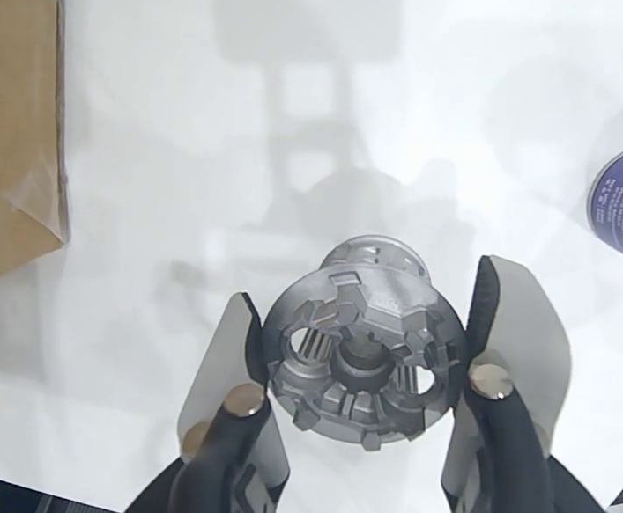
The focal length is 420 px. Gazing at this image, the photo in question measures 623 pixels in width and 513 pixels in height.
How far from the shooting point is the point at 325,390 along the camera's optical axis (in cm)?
11.5

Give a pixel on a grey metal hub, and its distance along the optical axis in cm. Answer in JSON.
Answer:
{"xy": [362, 362], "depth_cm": 11.3}

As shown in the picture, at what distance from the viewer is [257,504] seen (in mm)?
81

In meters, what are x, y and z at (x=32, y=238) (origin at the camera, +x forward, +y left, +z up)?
(0.185, 0.111, 0.005)

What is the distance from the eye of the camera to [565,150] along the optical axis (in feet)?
0.534

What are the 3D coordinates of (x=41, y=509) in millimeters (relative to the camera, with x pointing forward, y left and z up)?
(684, 414, -392)

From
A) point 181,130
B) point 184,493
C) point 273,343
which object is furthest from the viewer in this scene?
point 181,130

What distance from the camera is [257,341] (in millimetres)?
114

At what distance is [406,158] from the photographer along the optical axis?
0.174 metres

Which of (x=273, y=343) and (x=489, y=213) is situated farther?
(x=489, y=213)

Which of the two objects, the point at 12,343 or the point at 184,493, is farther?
the point at 12,343

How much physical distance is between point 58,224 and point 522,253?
0.666 feet

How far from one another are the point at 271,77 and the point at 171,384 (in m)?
0.160

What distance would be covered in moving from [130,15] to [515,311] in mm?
174

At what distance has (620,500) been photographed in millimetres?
839

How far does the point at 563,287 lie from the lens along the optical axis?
0.183 meters

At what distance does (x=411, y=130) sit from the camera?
17.0cm

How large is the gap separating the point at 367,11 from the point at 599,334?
181 millimetres
